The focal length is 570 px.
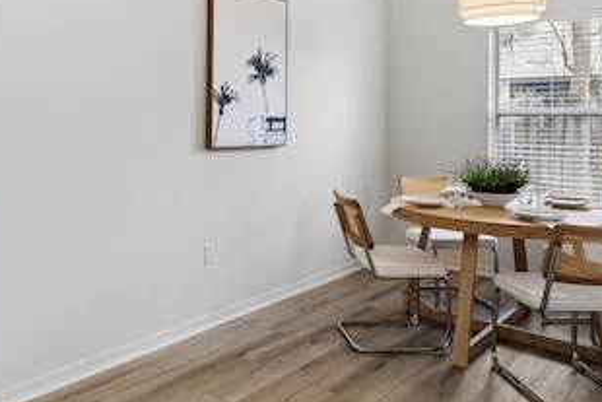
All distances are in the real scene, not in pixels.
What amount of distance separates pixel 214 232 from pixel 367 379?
1197 mm

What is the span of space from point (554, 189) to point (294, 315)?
88.1 inches

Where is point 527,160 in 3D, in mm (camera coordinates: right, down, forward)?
(1708, -347, 4665)

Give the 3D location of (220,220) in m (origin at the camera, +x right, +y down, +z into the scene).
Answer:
(-0.51, 0.11, 3.52)

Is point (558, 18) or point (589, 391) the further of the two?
point (558, 18)

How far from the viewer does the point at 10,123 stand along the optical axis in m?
2.29

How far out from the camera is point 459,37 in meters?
4.74

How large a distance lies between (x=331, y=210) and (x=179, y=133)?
1782 mm

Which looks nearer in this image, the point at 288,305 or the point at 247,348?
the point at 247,348

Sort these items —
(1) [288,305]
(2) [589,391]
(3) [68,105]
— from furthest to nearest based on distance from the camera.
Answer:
(1) [288,305] > (2) [589,391] > (3) [68,105]

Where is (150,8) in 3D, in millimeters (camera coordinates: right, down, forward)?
(-812, -1035, 2860)

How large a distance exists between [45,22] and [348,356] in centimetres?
227

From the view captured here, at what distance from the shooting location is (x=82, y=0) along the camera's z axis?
8.19 ft

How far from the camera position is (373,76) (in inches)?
197

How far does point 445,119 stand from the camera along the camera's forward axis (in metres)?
4.91

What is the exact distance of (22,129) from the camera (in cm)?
234

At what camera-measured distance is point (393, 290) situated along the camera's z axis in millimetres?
4417

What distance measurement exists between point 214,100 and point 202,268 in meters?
1.02

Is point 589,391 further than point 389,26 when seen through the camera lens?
No

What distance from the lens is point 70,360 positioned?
8.85 ft

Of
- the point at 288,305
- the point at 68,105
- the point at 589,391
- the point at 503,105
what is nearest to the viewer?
the point at 68,105

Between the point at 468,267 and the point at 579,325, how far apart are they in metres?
1.12

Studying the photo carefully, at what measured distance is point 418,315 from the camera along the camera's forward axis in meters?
3.77
